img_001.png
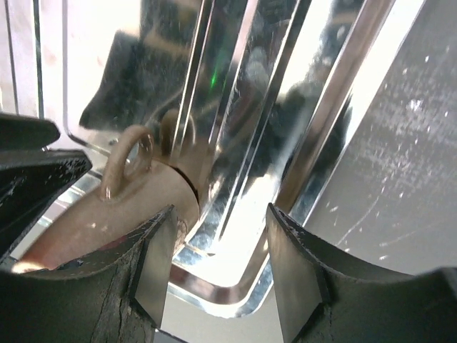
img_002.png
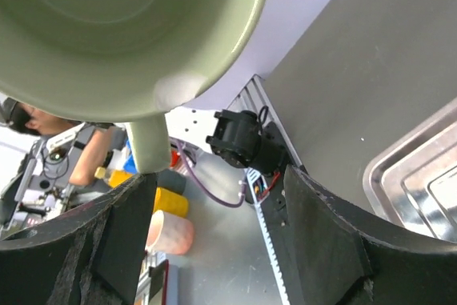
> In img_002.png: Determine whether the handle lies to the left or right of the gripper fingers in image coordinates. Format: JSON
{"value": "left"}
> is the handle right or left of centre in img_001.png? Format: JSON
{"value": "left"}
